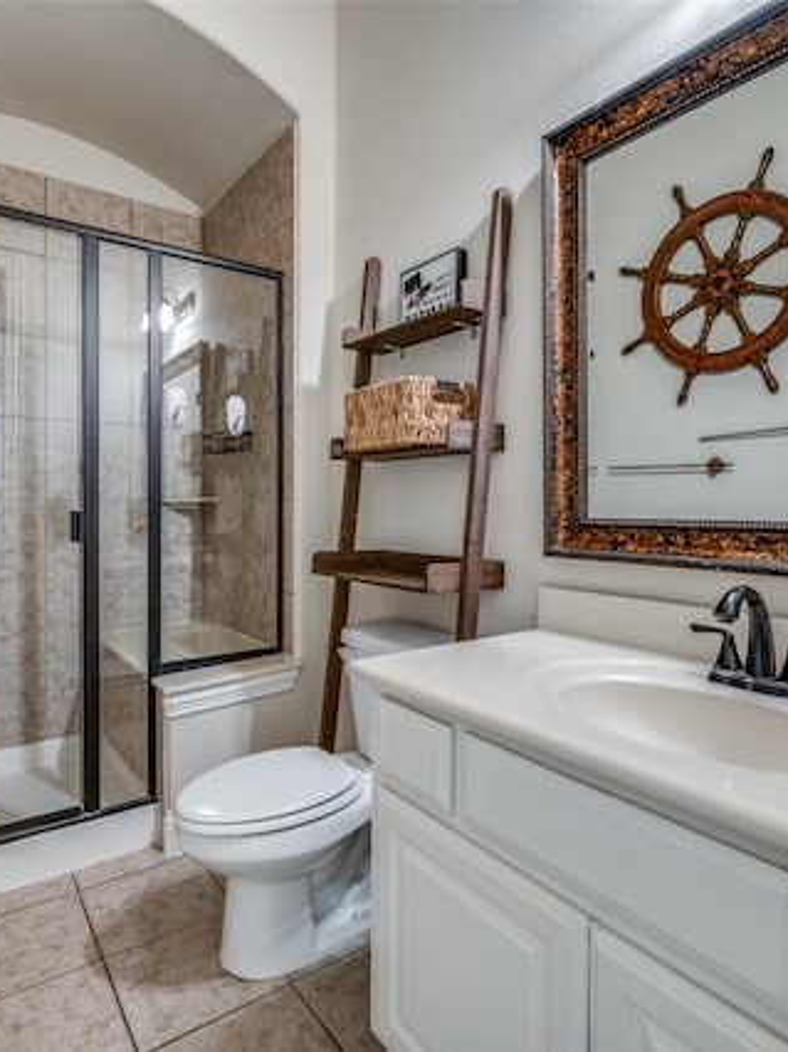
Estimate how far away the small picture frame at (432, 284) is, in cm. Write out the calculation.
Edges: (397, 297), (467, 271)
Actual size ≈ 20.0 cm
Size in pixels = sqrt((467 - 397)^2 + (297 - 271)^2) = 75 px
Focal length ≈ 630 px
Distance = focal length * actual size / size in pixels = 630 * 20.0 / 75 = 168.0 cm
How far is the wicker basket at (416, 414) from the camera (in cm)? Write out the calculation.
Edges: (343, 418), (474, 407)
Actual size ≈ 32.9 cm
Size in pixels = sqrt((474 - 343)^2 + (418 - 407)^2) = 131 px
Distance = focal length * actual size / size in pixels = 630 * 32.9 / 131 = 158.2 cm
